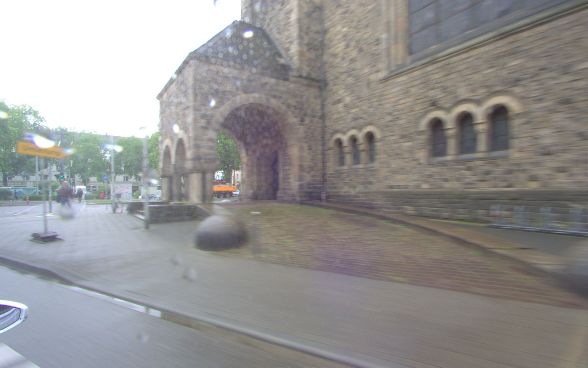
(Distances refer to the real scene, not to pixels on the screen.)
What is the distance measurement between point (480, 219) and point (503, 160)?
1952 mm

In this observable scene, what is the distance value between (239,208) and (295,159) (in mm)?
4370

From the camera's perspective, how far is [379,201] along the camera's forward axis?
13282 millimetres

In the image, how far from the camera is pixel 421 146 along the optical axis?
11.8 m

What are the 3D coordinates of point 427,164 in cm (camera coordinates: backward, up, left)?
(-1155, 91, -512)

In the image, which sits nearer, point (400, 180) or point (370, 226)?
point (370, 226)

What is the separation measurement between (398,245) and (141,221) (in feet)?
33.3

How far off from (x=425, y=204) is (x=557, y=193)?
3947 millimetres

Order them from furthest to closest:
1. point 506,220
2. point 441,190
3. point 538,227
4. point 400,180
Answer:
1. point 400,180
2. point 441,190
3. point 506,220
4. point 538,227

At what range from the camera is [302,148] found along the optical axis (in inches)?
620

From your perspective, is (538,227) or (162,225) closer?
(538,227)

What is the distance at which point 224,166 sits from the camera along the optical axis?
2465 inches

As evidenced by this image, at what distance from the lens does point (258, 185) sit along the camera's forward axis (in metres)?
19.7

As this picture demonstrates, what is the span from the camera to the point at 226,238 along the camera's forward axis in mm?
6923

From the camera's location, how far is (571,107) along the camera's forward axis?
8.12m

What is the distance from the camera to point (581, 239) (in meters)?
7.20

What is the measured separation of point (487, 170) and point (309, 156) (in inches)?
328

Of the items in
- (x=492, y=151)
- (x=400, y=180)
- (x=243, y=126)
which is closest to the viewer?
(x=492, y=151)

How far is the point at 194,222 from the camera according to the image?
1160 cm

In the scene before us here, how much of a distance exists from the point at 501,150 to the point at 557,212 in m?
2.49

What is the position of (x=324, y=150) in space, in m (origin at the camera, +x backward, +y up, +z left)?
(-16.41, 2.06, -1.66)

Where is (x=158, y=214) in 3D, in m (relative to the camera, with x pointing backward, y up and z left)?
(-11.68, -0.93, 5.28)

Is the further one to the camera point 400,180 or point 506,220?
point 400,180
